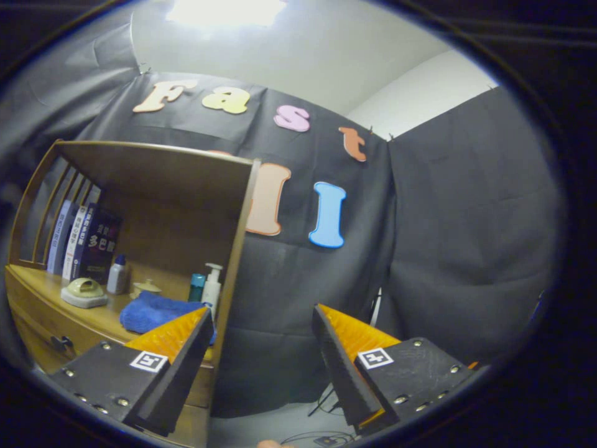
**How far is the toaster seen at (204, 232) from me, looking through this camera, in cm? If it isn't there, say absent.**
absent

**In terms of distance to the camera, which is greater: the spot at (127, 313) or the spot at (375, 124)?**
The spot at (375, 124).

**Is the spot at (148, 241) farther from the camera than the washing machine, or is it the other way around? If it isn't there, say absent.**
absent

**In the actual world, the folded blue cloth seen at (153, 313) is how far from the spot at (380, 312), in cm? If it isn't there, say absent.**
86.5 centimetres.

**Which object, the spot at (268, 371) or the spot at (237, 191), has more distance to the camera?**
The spot at (268, 371).

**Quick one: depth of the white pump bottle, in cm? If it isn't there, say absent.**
44.6 centimetres.

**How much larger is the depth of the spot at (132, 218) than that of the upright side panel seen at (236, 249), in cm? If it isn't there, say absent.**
23.0 centimetres.

